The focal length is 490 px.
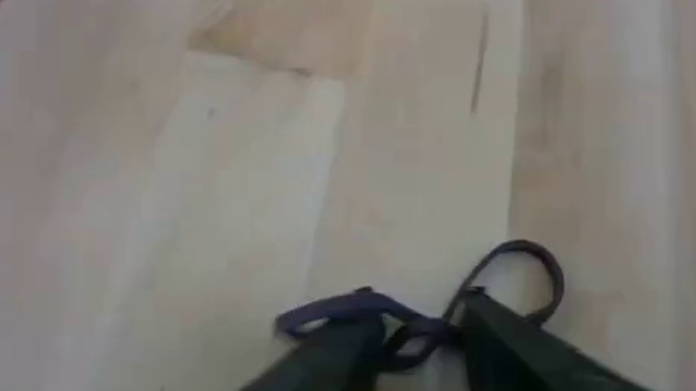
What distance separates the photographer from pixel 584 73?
0.099 metres

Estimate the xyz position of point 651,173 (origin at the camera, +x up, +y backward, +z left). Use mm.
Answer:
(4, -92, -60)

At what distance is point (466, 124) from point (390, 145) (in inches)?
0.62

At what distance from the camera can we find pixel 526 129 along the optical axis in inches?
3.69

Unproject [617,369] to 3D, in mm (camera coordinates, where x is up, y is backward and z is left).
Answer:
(-30, -80, -47)

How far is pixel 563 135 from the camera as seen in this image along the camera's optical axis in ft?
0.308

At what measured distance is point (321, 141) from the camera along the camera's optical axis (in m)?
0.091

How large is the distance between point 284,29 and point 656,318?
89 mm

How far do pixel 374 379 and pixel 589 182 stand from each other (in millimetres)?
55

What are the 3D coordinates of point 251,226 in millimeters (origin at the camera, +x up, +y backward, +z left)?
(-6, -86, 17)

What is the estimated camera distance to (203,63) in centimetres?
9.4

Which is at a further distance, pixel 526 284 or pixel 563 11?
pixel 563 11

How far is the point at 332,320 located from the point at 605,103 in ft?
0.229

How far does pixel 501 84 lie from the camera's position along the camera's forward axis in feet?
0.317

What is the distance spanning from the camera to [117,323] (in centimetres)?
8.3

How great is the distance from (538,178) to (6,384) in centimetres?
9.8

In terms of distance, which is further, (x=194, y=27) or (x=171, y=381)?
(x=194, y=27)

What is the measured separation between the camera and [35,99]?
96mm

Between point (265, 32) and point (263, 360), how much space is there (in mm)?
62

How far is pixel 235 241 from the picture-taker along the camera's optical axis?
0.085 metres
